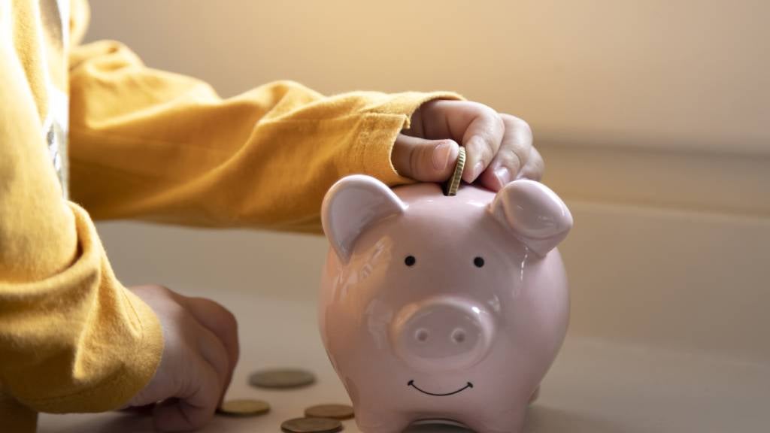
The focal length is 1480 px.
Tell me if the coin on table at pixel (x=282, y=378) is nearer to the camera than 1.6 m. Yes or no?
Yes.
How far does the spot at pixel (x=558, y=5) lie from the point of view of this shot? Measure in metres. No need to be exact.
It's about 0.71 m away.
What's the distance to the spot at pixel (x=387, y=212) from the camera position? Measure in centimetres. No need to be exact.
Somewhere near 53 cm.
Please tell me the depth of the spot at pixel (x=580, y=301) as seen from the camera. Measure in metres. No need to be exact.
I'd say 0.73 m.
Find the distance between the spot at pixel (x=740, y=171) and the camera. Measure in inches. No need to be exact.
27 in from the camera.
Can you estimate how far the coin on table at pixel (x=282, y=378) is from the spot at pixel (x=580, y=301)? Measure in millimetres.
approx 168 mm
